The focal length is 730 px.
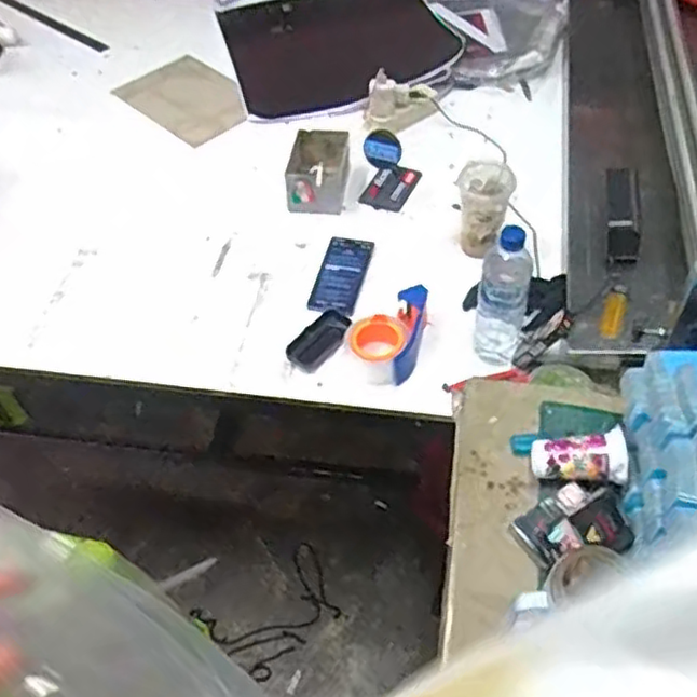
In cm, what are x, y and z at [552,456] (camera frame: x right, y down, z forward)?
(22.9, 12.2, 81.6)

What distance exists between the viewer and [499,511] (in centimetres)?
81.6

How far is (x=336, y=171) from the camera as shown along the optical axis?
1299 mm

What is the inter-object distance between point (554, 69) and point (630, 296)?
0.727 m

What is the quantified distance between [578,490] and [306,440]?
97.5 cm

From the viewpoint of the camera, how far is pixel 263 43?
1.721 meters

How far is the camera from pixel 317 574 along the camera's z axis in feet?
5.236

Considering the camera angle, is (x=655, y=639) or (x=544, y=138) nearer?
(x=655, y=639)

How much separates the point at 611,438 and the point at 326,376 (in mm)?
407

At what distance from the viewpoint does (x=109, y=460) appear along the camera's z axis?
174.4 cm

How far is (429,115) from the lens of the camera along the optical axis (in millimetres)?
1430

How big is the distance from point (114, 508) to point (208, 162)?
2.767 feet

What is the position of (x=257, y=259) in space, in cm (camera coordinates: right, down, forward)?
(-15.2, -14.9, 121.7)

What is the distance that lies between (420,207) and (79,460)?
3.374 ft

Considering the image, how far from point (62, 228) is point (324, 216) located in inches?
18.19

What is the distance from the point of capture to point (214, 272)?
120.3 cm

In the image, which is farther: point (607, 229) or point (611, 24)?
point (611, 24)

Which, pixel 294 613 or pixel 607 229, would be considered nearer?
pixel 607 229

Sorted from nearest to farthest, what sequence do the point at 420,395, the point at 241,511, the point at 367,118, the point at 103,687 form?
1. the point at 103,687
2. the point at 420,395
3. the point at 367,118
4. the point at 241,511

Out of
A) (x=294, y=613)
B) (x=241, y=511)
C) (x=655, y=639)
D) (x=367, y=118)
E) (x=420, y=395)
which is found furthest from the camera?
(x=241, y=511)

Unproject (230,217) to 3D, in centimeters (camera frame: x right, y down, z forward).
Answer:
(-20.9, -23.2, 128.9)

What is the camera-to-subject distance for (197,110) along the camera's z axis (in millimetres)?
1502

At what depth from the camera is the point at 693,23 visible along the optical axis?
4.227 feet
